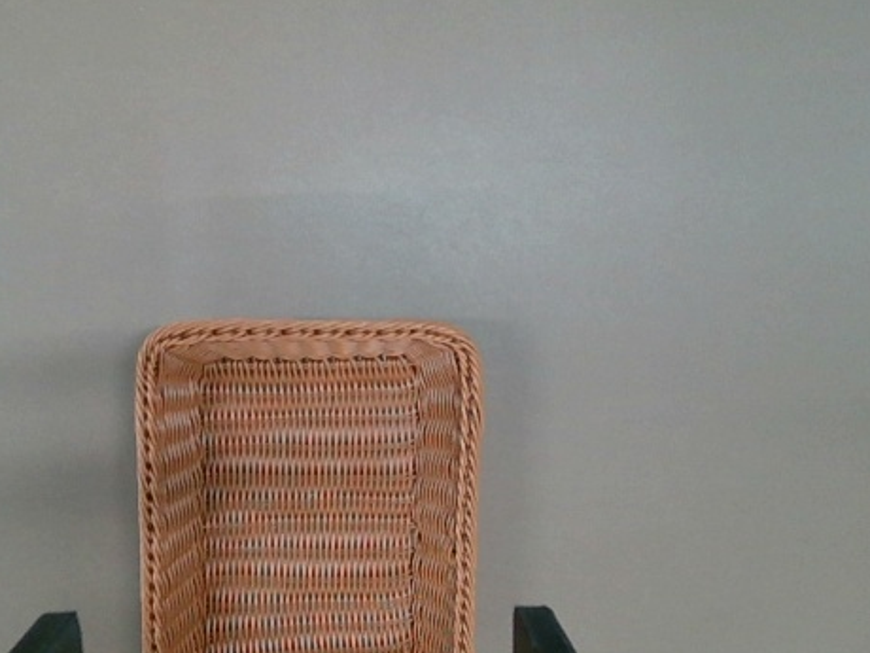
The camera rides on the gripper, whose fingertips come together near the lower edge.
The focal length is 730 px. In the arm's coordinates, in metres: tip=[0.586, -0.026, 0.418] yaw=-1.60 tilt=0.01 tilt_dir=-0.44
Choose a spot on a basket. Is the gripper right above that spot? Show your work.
Basket: pixel (307, 447)
Going straight down, the gripper lands at: (325, 378)
Offset right in the picture ≈ -0.014 m
Offset up in the picture ≈ -0.053 m
Picture right, in the arm's axes = (cos(yaw), sin(yaw)) = (cos(-1.60), sin(-1.60)) = (-0.029, -1.000)
Picture up, in the arm's axes = (-sin(yaw), cos(yaw)) = (1.000, -0.029)
Move = offset right · picture right + offset up · picture up = -0.014 · (-0.029, -1.000) + (-0.053) · (1.000, -0.029) = (-0.053, 0.016) m
Target = tip + move = (0.586, -0.026) + (-0.053, 0.016) = (0.533, -0.010) m
Distance to move = √((-0.053)² + 0.016²) = 0.055 m
Lined up (within 0.02 m)? 0.055 ≥ 0.02, so no
